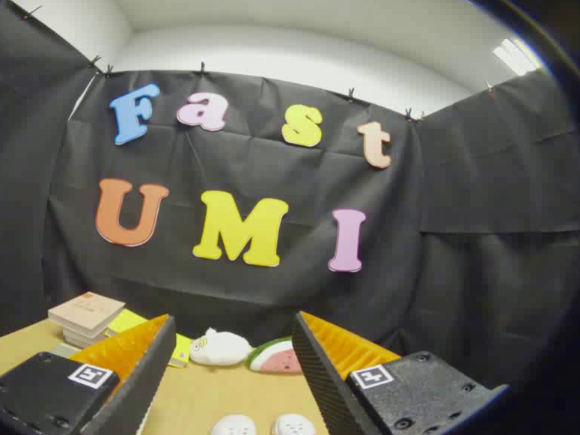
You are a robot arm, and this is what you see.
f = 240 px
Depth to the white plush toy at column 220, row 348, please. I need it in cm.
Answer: Its depth is about 57.1 cm.
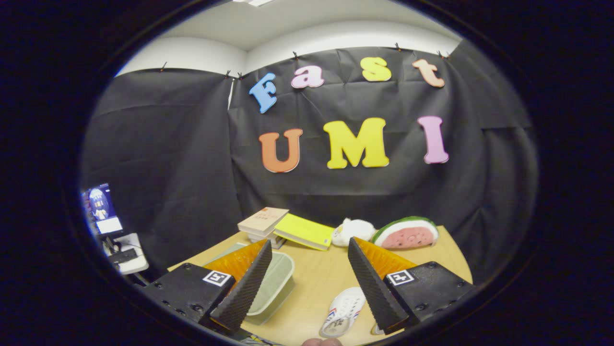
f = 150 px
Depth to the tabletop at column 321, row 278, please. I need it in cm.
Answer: Its depth is about 39.7 cm.
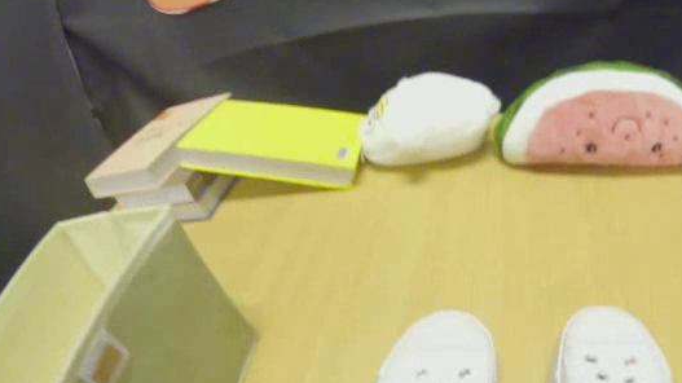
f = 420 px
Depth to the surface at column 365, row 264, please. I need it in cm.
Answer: Its depth is about 41.2 cm.
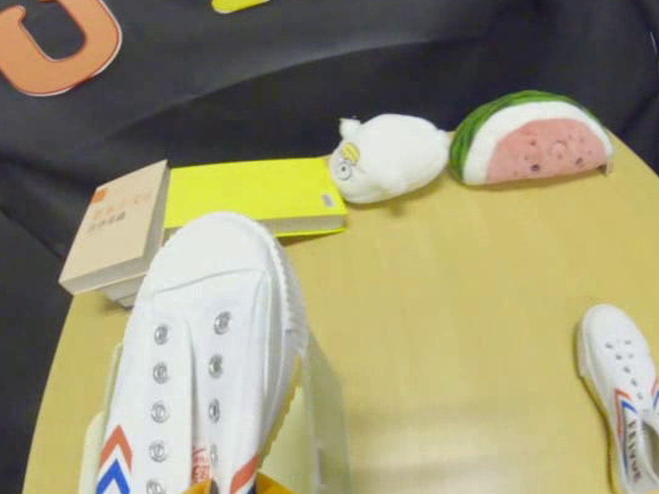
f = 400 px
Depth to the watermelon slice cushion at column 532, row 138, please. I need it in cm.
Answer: Its depth is about 49.3 cm.
